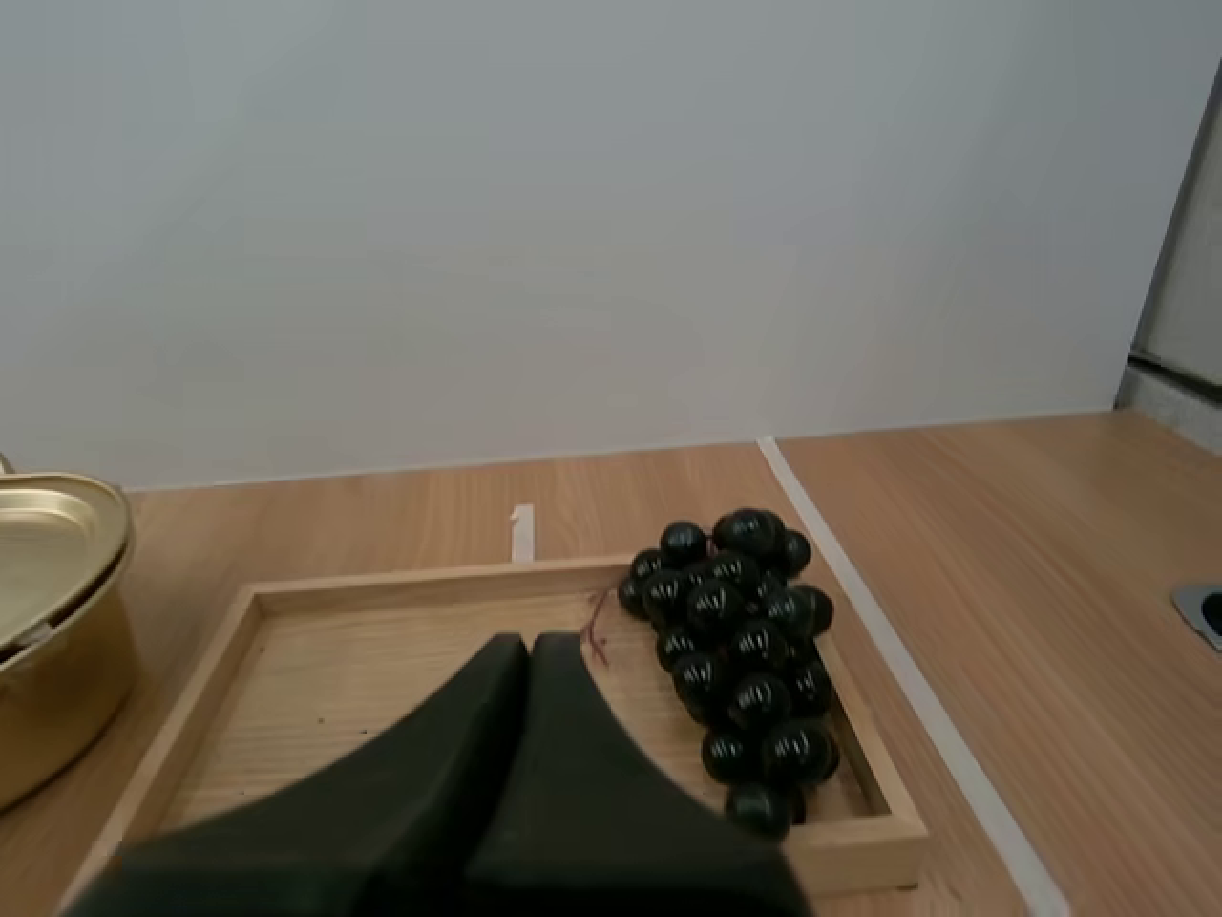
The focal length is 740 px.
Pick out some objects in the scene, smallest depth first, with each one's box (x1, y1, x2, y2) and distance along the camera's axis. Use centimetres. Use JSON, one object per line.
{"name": "gold metal pot", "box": [0, 457, 137, 810], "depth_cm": 26.8}
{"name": "wooden tray", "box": [65, 558, 928, 902], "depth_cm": 32.9}

